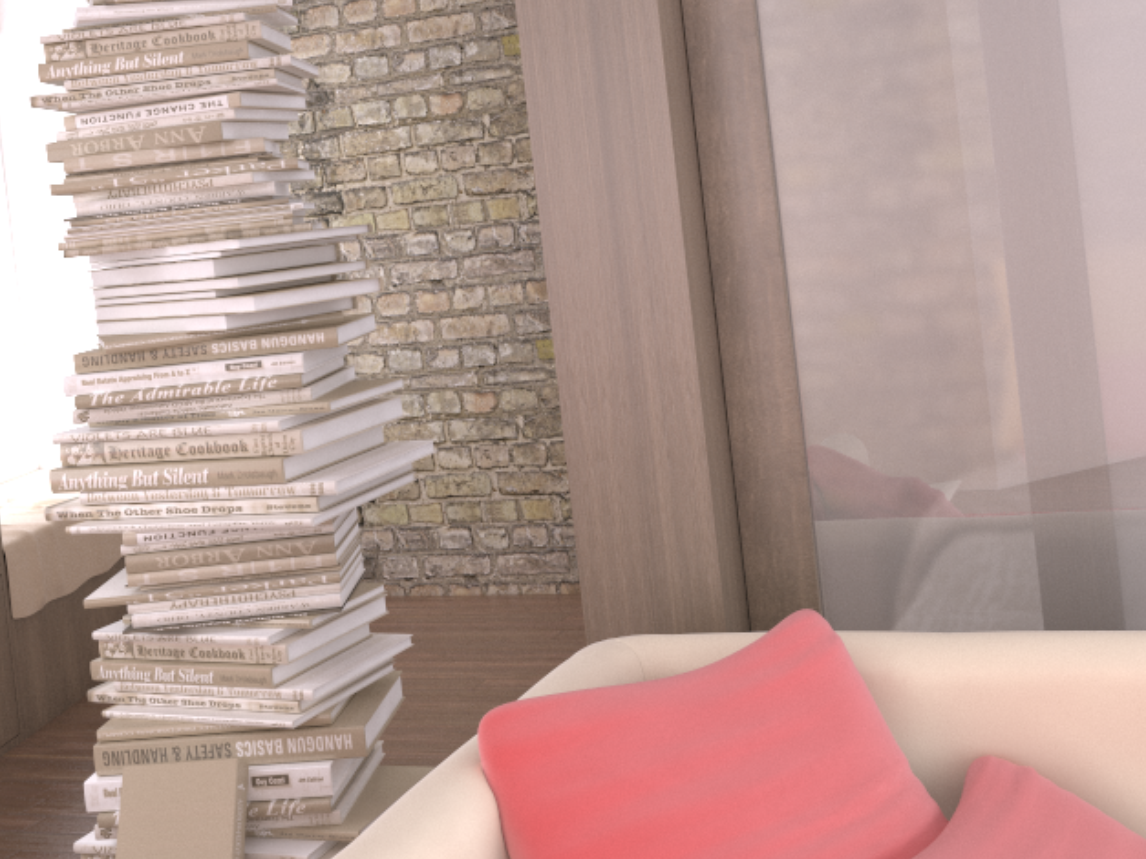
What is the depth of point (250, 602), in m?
3.18
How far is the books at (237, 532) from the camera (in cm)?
318.9
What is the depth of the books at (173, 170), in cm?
322.0
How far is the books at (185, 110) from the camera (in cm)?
322.0
